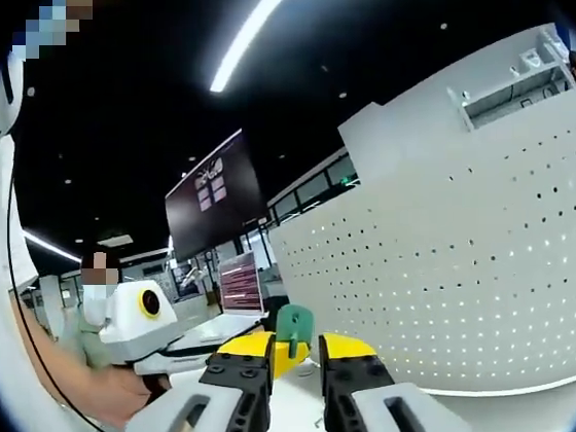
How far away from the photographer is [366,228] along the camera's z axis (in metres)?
0.305

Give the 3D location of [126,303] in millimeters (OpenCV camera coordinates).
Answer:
(-130, 67, 127)

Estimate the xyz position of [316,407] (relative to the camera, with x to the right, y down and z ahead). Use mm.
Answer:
(52, 365, 293)

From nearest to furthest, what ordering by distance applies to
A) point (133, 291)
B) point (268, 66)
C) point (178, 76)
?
point (133, 291), point (178, 76), point (268, 66)

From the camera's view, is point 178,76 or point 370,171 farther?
point 370,171

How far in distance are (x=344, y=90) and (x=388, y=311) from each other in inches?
105.57

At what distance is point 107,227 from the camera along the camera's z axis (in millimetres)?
3802

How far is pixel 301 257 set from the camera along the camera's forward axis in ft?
1.438

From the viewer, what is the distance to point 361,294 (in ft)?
1.072

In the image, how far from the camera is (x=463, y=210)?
18.9 centimetres

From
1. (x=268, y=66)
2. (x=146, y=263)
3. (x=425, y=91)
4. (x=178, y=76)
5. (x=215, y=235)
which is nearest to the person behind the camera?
(x=215, y=235)

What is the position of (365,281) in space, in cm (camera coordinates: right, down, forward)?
(12.3, 10.2, 31.8)

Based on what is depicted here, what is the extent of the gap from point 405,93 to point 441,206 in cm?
290.0

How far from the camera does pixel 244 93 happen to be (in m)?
2.120

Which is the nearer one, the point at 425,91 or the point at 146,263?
the point at 425,91

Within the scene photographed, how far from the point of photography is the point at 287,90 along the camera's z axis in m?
2.222

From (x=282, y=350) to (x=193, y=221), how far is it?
0.842 meters

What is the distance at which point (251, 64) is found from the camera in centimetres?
174.9

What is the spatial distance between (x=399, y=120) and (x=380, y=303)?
9.246 feet

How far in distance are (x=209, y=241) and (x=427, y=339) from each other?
0.778 meters

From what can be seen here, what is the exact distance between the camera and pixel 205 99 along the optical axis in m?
1.986

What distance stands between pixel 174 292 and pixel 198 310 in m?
1.809

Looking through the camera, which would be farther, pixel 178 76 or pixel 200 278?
pixel 200 278
